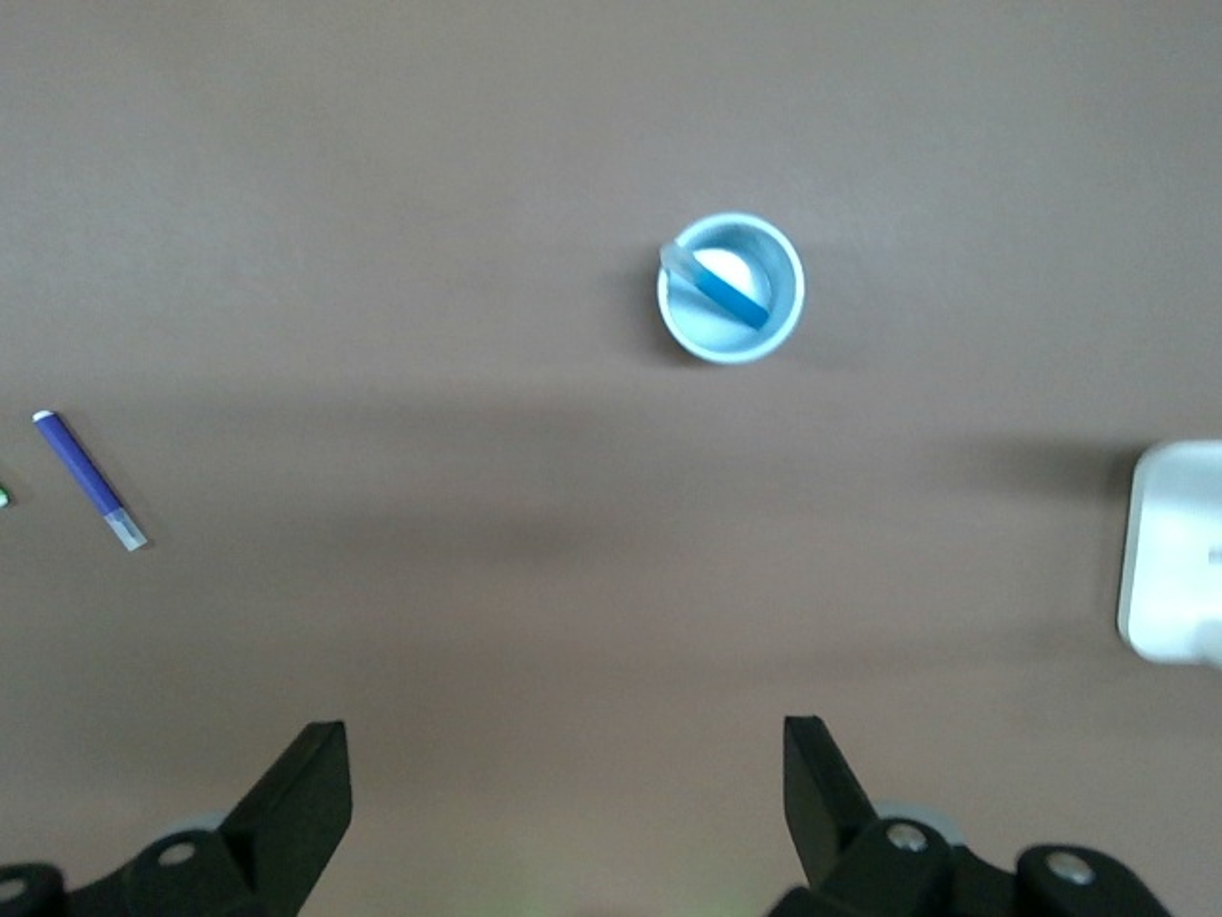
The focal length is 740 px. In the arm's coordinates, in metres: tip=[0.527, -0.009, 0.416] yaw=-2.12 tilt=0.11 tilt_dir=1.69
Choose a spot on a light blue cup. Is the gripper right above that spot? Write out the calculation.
Light blue cup: pixel (783, 316)
Spot straight below the gripper: (644, 438)
Gap right in the image ≈ 0.093 m
Gap up in the image ≈ 0.092 m
Image right, in the arm's axes = (cos(yaw), sin(yaw)) = (cos(-2.12), sin(-2.12)) = (-0.522, -0.853)
Image up, in the arm's axes = (-sin(yaw), cos(yaw)) = (0.853, -0.522)
Move = gap right × image right + gap up × image up = 0.093 × (-0.522, -0.853) + 0.092 × (0.853, -0.522) = (0.030, -0.127) m
Goal = tip + move = (0.527, -0.009) + (0.030, -0.127) = (0.557, -0.136) m
Distance to move = √(0.030² + (-0.127)²) = 0.130 m
Lined up (within 0.02 m)? 0.130 ≥ 0.02, so no
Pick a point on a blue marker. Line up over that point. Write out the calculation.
Blue marker: pixel (724, 285)
Spot straight below the gripper: (644, 438)
Gap right in the image ≈ 0.056 m
Gap up in the image ≈ 0.113 m
Image right, in the arm's axes = (cos(yaw), sin(yaw)) = (cos(-2.12), sin(-2.12)) = (-0.522, -0.853)
Image up, in the arm's axes = (-sin(yaw), cos(yaw)) = (0.853, -0.522)
Move = gap right × image right + gap up × image up = 0.056 × (-0.522, -0.853) + 0.113 × (0.853, -0.522) = (0.067, -0.107) m
Goal = tip + move = (0.527, -0.009) + (0.067, -0.107) = (0.594, -0.116) m
Distance to move = √(0.067² + (-0.107)²) = 0.126 m
Lined up before the move (within 0.02 m)? 0.126 ≥ 0.02, so no
